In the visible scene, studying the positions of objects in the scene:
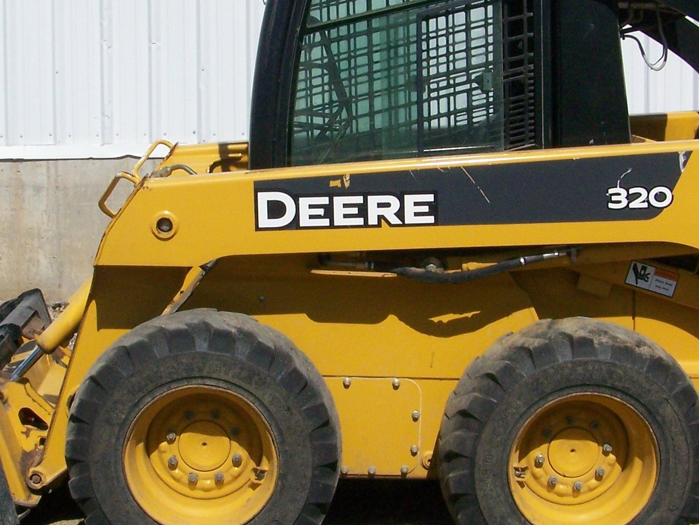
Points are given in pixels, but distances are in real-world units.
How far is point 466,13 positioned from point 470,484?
64.6 inches

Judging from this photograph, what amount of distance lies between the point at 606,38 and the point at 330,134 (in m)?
1.03

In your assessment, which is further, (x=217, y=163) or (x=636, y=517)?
(x=217, y=163)

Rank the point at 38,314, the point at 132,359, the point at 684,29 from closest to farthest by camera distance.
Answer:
the point at 132,359, the point at 684,29, the point at 38,314

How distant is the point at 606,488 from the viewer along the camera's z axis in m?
3.93

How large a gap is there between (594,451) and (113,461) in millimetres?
1689

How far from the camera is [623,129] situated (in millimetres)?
3829

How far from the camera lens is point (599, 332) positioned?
374 cm

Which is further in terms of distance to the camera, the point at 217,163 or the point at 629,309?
the point at 217,163

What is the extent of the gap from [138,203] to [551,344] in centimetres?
149

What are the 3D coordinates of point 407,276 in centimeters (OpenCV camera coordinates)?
(20, 5, 381)

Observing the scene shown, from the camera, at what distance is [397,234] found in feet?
12.3

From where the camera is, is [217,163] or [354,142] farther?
[217,163]

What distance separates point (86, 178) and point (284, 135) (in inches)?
164

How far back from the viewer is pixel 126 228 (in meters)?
3.74

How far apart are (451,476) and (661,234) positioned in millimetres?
1093

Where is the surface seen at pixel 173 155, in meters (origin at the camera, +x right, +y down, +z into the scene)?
(-0.80, -0.49, 4.87)

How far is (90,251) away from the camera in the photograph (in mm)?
7759

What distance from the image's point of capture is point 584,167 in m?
3.68

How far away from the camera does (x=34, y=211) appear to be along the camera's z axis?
7695mm

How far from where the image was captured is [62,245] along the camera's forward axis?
7725 millimetres

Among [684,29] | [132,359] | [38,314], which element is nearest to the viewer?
[132,359]

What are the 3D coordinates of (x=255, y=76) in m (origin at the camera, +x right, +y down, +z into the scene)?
(-0.34, -0.67, 3.86)
